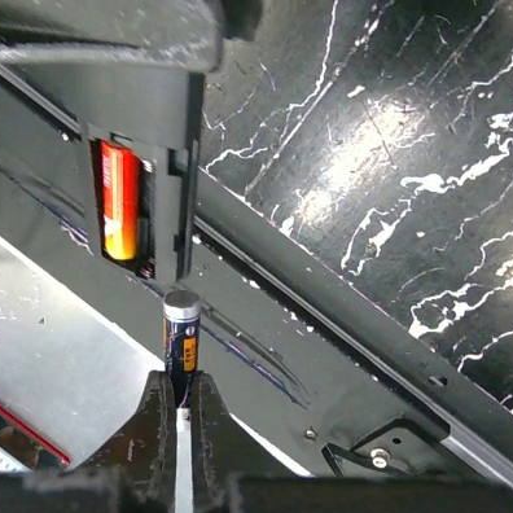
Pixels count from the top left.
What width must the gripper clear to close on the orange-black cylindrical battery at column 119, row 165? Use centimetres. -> Close to 1.0 centimetres.
